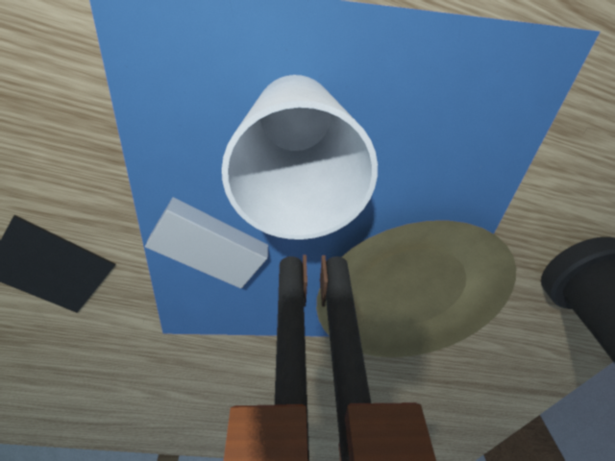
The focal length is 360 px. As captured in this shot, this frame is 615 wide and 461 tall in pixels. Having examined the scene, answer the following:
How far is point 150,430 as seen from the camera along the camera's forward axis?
1.856ft

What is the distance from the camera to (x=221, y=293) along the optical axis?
38.4 centimetres

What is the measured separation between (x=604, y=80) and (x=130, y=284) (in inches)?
17.79

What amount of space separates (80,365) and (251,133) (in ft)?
1.31

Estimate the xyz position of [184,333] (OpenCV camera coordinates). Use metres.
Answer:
(-0.144, 0.121, 0.422)

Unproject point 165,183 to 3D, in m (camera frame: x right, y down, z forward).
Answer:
(-0.118, -0.039, 0.301)

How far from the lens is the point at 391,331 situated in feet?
1.41

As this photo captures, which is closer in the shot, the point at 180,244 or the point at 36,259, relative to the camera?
the point at 180,244

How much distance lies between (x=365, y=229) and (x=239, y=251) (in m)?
0.12

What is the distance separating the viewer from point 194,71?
0.819 feet

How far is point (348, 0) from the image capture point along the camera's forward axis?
0.758 ft

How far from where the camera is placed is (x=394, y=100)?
270 mm

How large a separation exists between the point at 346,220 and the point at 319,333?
25.7 centimetres

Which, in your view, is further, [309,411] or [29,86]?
[309,411]

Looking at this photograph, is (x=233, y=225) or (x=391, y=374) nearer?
(x=233, y=225)

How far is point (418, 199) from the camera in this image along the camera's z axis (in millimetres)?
325

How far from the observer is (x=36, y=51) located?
0.24 m

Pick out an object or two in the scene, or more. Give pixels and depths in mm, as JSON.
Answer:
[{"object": "cup", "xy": [299, 162], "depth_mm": 274}, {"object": "tile", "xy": [49, 265], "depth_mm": 347}, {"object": "plate", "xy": [426, 286], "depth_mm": 390}, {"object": "box", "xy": [207, 244], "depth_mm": 316}]
